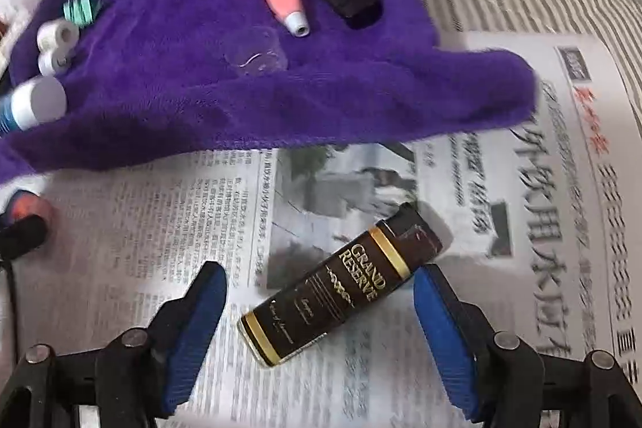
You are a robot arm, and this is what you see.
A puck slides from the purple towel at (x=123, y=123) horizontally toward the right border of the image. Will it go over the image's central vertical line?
yes
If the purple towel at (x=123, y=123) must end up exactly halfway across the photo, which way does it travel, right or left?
right
